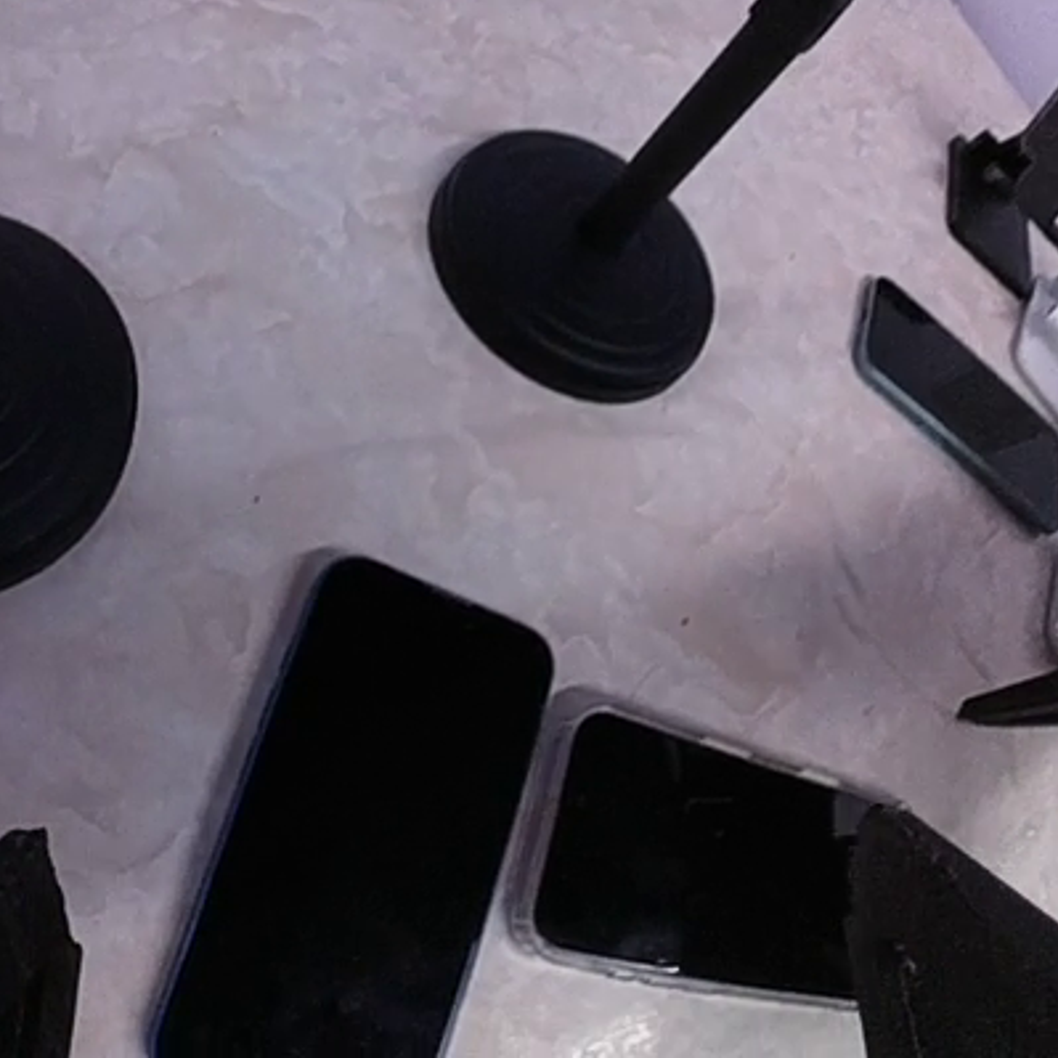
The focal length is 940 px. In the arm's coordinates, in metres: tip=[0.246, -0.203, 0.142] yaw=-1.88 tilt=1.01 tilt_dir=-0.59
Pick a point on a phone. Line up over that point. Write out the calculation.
Phone: pixel (330, 940)
Where the gripper would land: (239, 885)
Error right in the picture ≈ 0.022 m
Error up in the picture ≈ -0.013 m
Picture right, in the arm's axes = (cos(yaw), sin(yaw)) = (cos(-1.88), sin(-1.88)) = (-0.304, -0.953)
Picture up, in the arm's axes = (-sin(yaw), cos(yaw)) = (0.953, -0.304)
Move = error right * picture right + error up * picture up = 0.022 * (-0.304, -0.953) + (-0.013) * (0.953, -0.304) = (-0.019, -0.017) m
New position = tip + move = (0.246, -0.203) + (-0.019, -0.017) = (0.227, -0.220) m
Distance to move = sqrt((-0.019)^2 + (-0.017)^2) = 0.025 m
Lined up already (within 0.02 m)? 0.025 >= 0.02, so no
